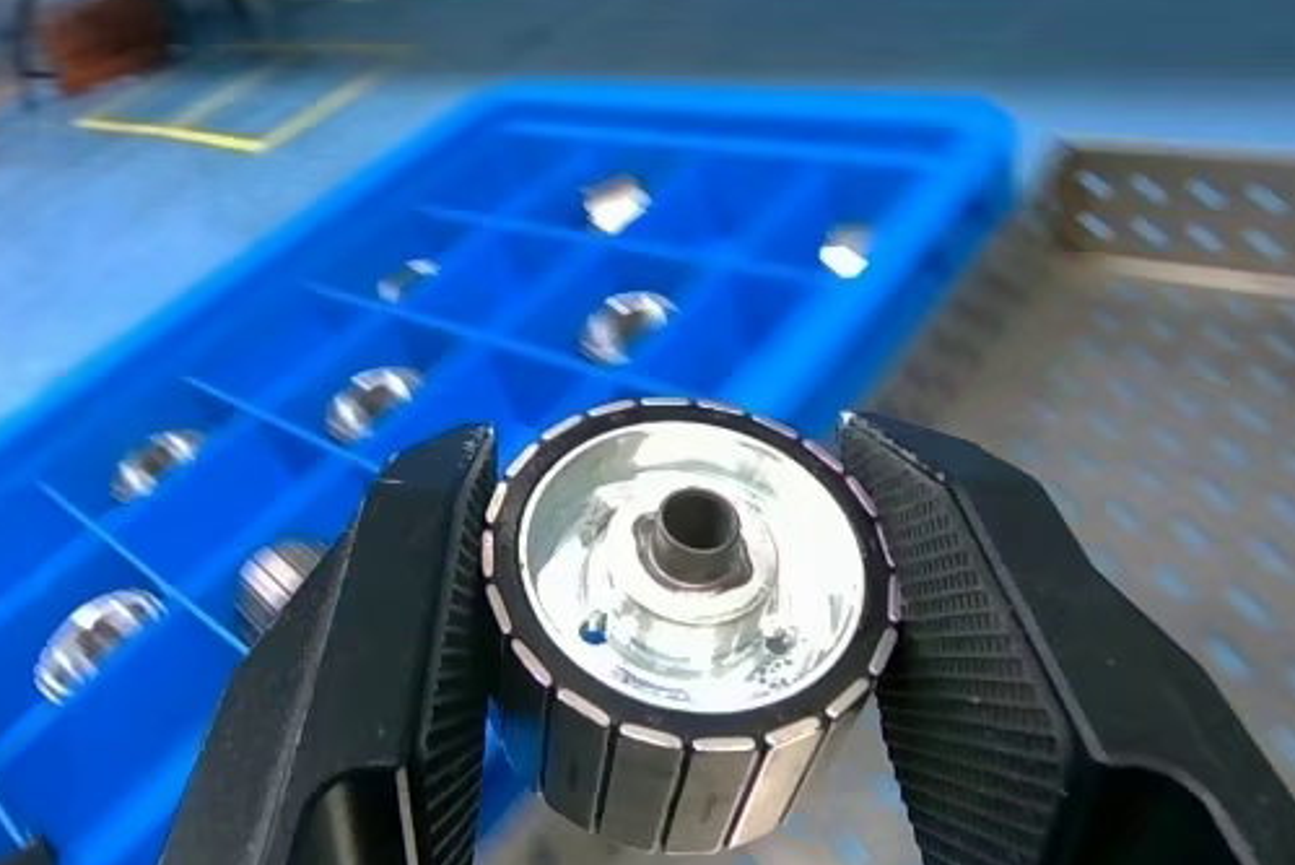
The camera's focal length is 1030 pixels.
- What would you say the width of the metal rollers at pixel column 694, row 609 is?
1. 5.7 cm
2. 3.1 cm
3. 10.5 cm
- 2.
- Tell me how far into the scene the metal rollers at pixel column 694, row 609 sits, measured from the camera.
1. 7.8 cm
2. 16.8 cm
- 1.
